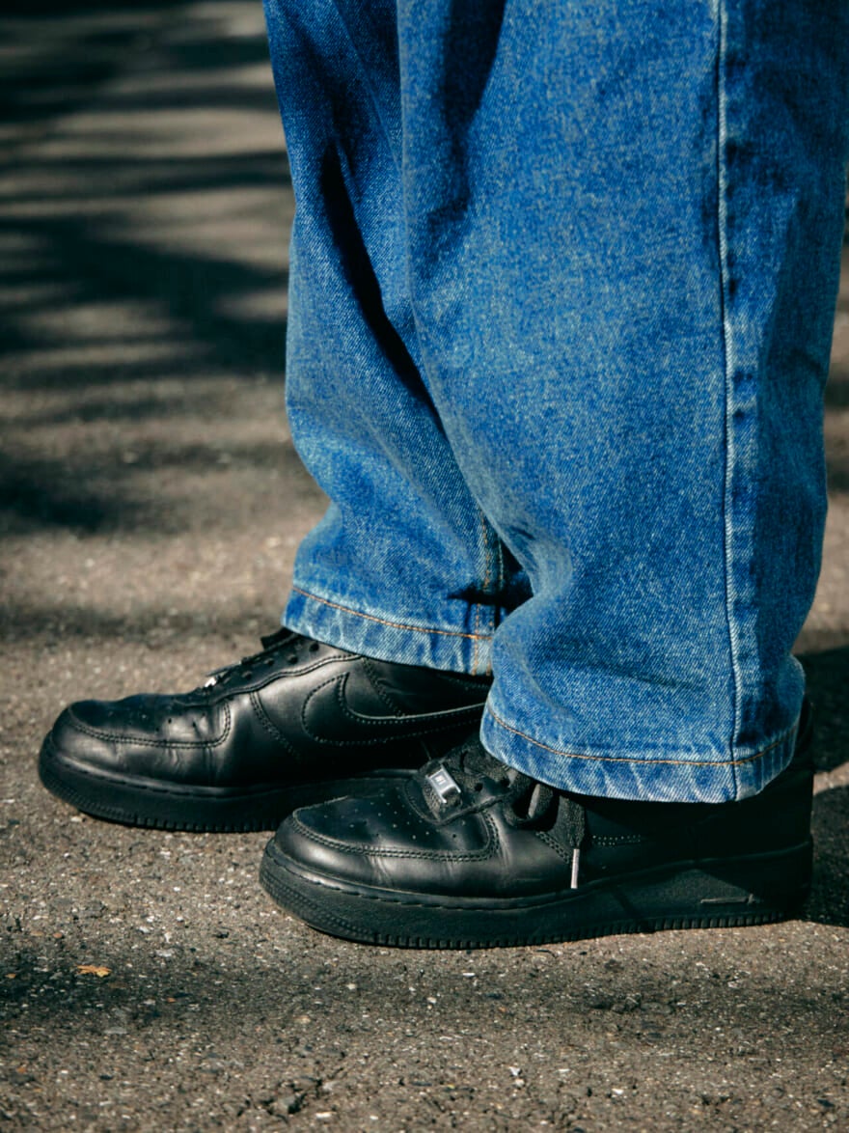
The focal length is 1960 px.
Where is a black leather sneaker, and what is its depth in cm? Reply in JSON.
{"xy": [536, 859], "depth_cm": 104.3}
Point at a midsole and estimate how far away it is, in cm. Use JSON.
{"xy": [547, 898], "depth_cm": 104.7}
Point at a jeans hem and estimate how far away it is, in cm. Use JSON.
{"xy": [640, 768], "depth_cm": 100.5}
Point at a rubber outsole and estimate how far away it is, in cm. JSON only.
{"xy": [549, 911], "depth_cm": 104.9}
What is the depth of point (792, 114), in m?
0.913
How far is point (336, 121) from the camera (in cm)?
108.3
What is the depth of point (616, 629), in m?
0.985
